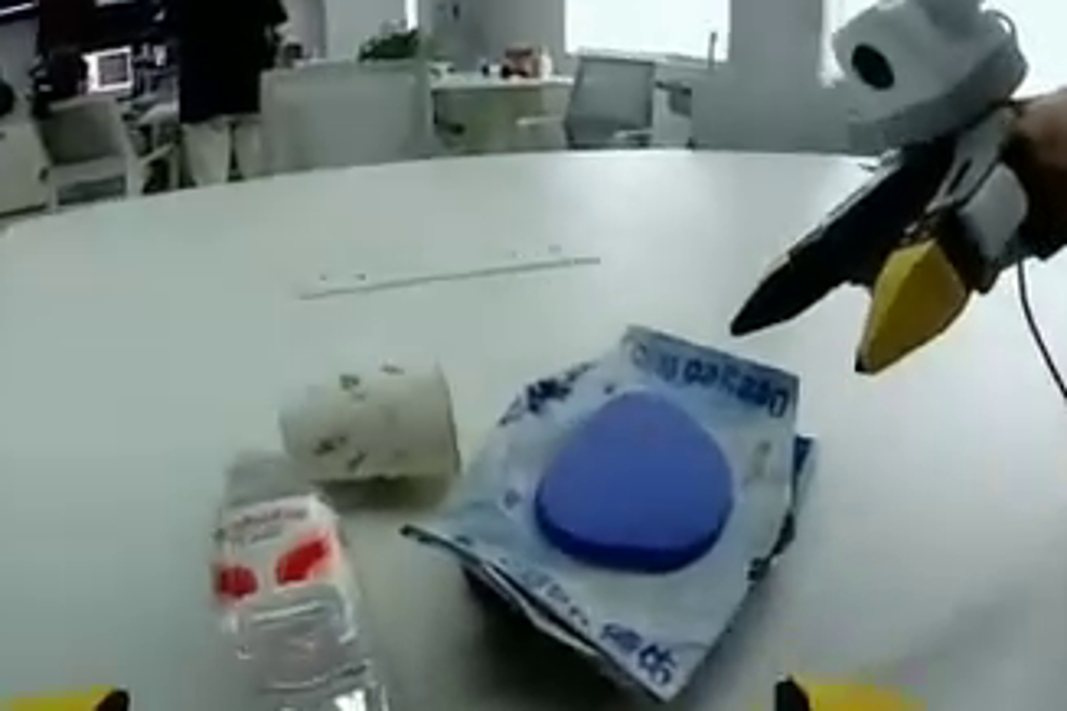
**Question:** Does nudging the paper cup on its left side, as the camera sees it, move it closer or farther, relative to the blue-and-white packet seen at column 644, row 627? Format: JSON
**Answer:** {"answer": "closer"}

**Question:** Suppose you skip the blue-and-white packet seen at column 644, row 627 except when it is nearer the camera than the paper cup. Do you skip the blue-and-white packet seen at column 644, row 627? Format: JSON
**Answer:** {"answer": "no"}

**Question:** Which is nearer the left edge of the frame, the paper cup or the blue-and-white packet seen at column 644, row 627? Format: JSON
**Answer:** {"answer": "the paper cup"}

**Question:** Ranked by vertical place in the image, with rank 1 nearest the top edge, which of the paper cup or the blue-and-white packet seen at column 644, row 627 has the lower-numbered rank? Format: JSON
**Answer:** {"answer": "the paper cup"}

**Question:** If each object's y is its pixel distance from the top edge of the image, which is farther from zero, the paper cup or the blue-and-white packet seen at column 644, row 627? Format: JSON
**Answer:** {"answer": "the blue-and-white packet"}

